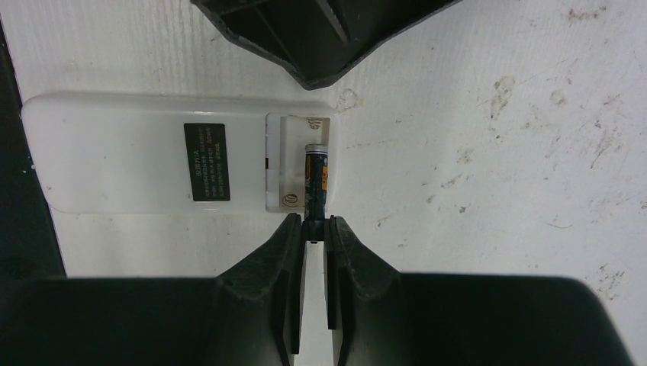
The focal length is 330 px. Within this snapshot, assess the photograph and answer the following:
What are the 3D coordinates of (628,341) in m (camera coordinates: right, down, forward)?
(0.244, 0.127, 0.261)

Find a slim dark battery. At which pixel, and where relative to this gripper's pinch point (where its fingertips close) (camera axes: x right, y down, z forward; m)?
(316, 175), offset (0.001, -0.021, -0.009)

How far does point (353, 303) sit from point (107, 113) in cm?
13.2

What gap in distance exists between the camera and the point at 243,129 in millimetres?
144

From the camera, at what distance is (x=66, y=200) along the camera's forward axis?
0.481 ft

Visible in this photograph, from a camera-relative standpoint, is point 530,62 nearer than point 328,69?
No

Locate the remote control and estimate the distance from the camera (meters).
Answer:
(122, 160), 0.143 meters

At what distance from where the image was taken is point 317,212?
0.141 metres

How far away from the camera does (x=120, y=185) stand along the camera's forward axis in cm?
14.7

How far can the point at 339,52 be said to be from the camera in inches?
4.41

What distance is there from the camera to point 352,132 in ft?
0.548

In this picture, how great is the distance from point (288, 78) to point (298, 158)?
1.48 inches

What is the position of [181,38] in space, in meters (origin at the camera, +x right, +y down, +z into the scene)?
(-0.060, -0.062, 0.142)

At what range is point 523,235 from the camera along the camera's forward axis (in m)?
0.206

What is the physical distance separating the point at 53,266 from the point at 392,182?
7.51 inches

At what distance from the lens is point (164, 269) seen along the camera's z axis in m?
0.187

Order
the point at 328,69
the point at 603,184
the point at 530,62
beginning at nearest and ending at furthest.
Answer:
1. the point at 328,69
2. the point at 530,62
3. the point at 603,184

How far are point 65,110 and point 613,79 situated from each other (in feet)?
0.857

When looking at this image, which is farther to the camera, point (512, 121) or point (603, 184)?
point (603, 184)

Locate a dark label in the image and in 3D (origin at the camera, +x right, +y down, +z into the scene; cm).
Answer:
(206, 162), at (-5.1, -0.9, 14.6)
